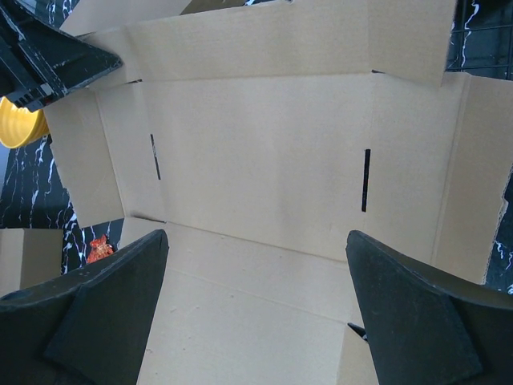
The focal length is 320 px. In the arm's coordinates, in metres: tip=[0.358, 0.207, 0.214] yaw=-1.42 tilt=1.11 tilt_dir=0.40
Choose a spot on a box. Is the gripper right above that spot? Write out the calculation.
Box: at (250, 132)
Spot straight below the gripper: (340, 245)
Error right in the image ~ -0.070 m
Error up in the image ~ 0.110 m
Image right, in the arm's axes = (cos(yaw), sin(yaw)) = (cos(-1.42), sin(-1.42)) = (0.150, -0.989)
Image up, in the arm's axes = (-sin(yaw), cos(yaw)) = (0.989, 0.150)
Move = error right * image right + error up * image up = -0.070 * (0.150, -0.989) + 0.110 * (0.989, 0.150) = (0.098, 0.086) m
Target = tip + move = (0.358, 0.207) + (0.098, 0.086) = (0.456, 0.293) m
Distance to move = sqrt(0.098**2 + 0.086**2) = 0.130 m
Lined up (within 0.02 m)? 0.130 >= 0.02, so no
